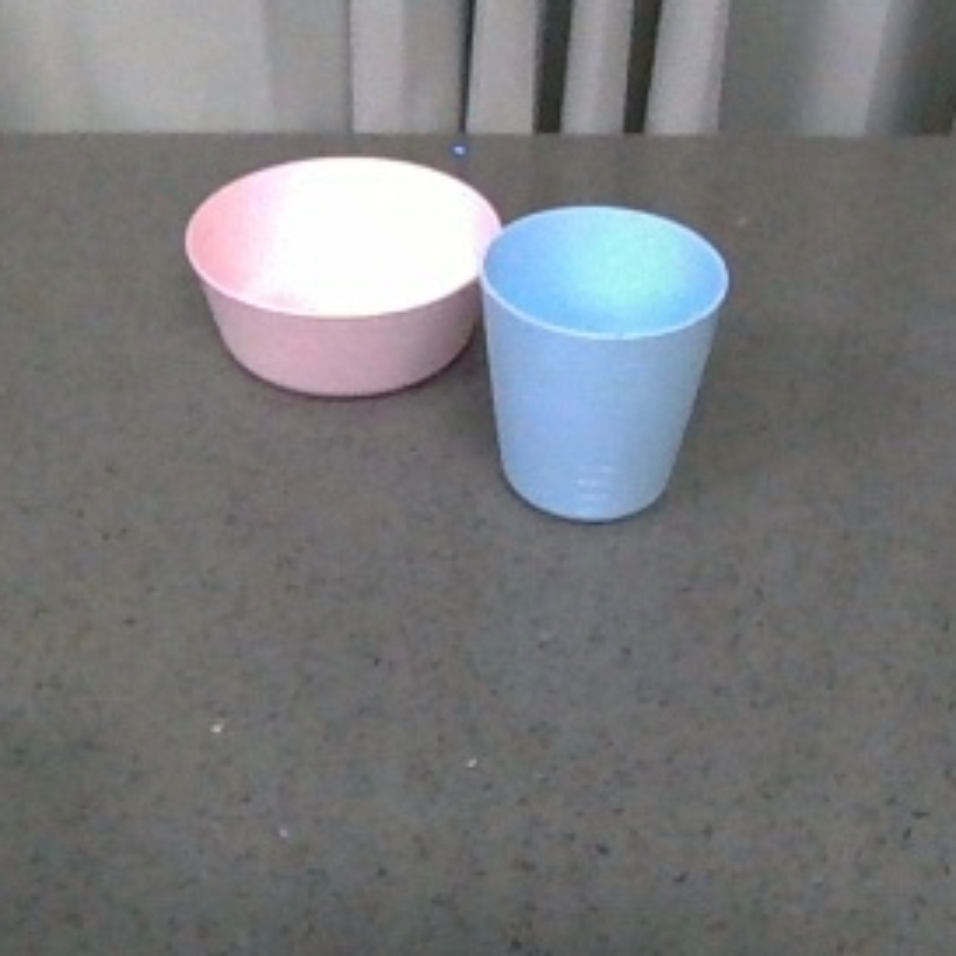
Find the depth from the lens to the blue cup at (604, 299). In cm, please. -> 47.8 cm from the camera.
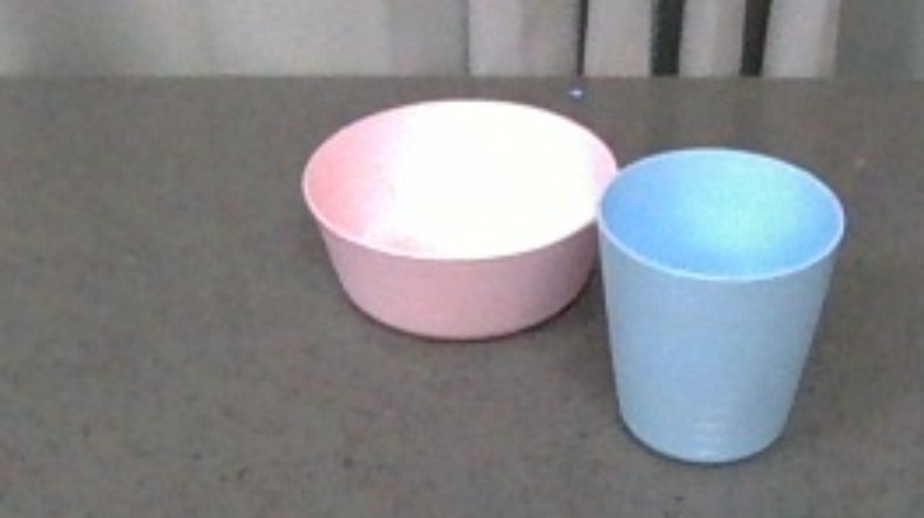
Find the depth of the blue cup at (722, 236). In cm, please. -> 47.7 cm from the camera.
